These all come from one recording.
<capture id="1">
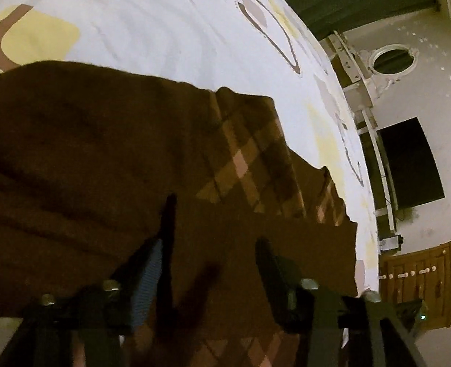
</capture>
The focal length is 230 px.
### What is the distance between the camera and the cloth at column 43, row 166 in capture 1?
Approximately 0.071 m

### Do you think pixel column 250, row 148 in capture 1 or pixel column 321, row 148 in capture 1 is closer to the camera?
Pixel column 250, row 148 in capture 1

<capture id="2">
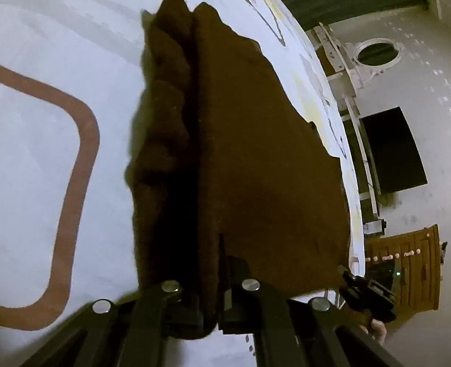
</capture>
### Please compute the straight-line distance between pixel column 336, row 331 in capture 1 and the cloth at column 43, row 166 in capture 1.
Approximately 0.125 m

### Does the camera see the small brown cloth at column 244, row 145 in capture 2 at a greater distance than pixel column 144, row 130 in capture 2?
Yep

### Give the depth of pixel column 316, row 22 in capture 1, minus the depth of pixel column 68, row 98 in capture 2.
2.127 m

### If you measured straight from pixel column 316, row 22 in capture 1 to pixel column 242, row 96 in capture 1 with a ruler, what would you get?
Approximately 3.086 m

